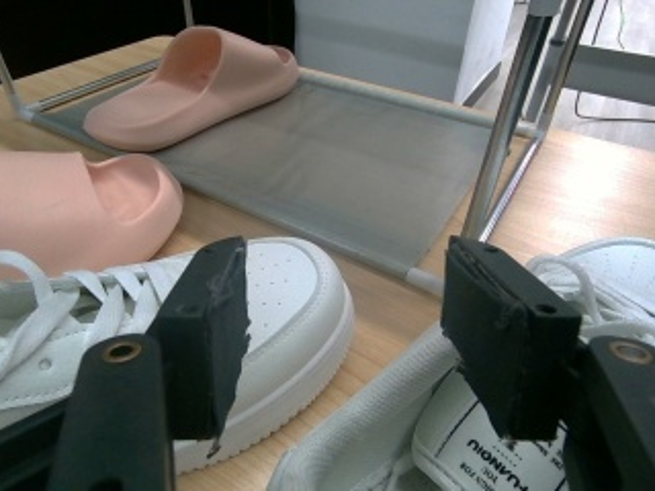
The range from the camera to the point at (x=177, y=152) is 40.9 centimeters.
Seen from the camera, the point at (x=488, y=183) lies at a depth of 22.2 centimeters.
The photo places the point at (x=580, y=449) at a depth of 7.0 centimeters.
